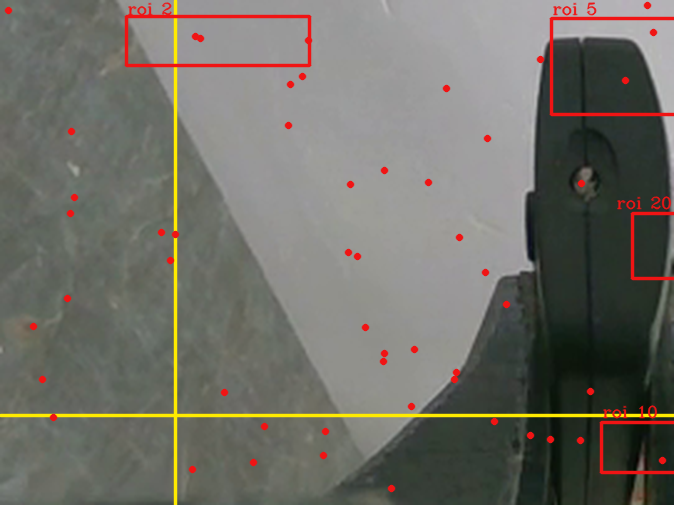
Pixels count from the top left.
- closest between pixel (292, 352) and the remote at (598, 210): the remote at (598, 210)
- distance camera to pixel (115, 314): 67.4 centimeters
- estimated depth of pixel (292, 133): 84.4 centimeters
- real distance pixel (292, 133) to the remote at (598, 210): 74.4 centimeters
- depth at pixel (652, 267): 10.6 centimeters
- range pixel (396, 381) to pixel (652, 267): 78.4 centimeters
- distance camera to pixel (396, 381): 88.4 centimeters
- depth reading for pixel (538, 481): 9.4 centimeters
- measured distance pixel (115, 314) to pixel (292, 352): 19.6 centimeters
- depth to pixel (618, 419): 11.2 centimeters
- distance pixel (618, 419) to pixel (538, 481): 2.1 centimeters
